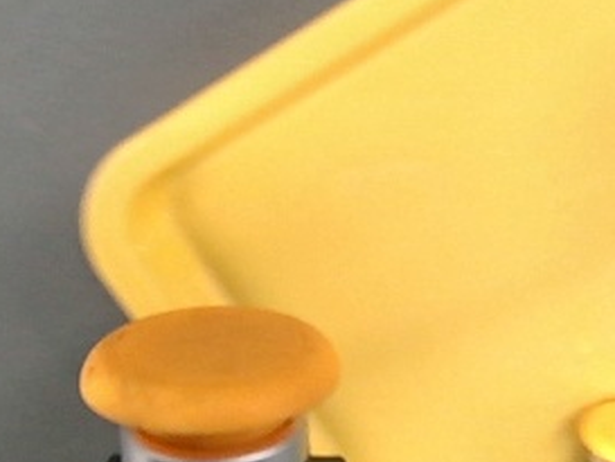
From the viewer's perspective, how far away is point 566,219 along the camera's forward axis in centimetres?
33.3

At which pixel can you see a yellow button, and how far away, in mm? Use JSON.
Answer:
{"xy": [208, 384], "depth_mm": 125}

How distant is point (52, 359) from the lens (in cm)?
35.5

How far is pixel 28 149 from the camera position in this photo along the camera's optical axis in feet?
1.064

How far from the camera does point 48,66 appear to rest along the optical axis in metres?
0.313

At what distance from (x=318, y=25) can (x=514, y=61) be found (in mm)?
78

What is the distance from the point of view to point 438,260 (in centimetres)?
33.8

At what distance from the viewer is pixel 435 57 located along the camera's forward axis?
31.1cm

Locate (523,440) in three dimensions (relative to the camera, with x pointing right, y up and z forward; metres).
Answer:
(0.089, -0.087, 0.367)

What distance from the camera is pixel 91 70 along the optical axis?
1.029ft

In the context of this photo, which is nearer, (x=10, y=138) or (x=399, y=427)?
(x=10, y=138)

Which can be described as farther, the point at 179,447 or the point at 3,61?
the point at 3,61

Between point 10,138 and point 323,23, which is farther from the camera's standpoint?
point 10,138

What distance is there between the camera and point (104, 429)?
367 mm

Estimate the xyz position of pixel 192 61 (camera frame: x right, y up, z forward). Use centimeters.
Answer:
(-4.2, 6.1, 31.3)

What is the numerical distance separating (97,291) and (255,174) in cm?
8.1

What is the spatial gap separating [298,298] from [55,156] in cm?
10.8
